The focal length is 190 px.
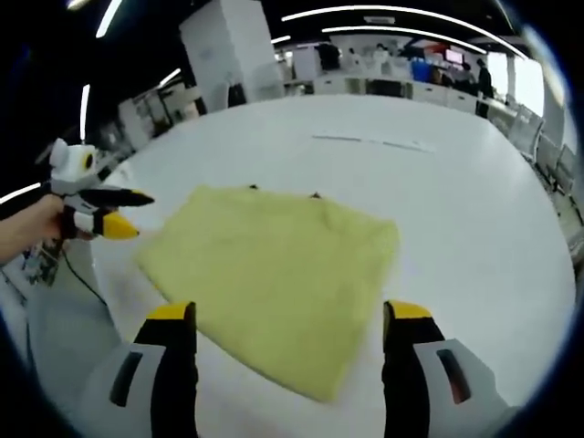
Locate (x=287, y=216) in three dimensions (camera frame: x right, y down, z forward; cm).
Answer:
(-0.1, -0.4, 25.7)

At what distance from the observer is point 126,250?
305 mm

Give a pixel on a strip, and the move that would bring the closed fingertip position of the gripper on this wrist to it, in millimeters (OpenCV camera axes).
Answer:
(391, 144), offset (216, -223, 239)

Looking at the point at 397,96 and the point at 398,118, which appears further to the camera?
the point at 397,96

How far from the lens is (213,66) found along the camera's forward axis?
83.83 inches

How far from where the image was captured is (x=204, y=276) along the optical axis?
21.3 centimetres

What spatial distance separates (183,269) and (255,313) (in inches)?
5.01

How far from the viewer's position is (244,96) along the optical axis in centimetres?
234.7

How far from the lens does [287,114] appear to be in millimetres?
680

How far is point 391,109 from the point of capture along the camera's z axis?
0.556m

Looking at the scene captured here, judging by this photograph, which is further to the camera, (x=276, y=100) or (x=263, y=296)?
(x=276, y=100)

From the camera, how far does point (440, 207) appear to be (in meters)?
0.217

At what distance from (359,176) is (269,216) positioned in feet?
0.534

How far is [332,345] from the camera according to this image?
0.129 metres

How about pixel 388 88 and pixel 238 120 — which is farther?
pixel 388 88

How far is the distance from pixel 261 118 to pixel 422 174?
666mm

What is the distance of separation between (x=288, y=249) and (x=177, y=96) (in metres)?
7.391

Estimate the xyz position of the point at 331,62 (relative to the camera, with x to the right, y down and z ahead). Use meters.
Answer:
(0.891, -3.283, 2.983)
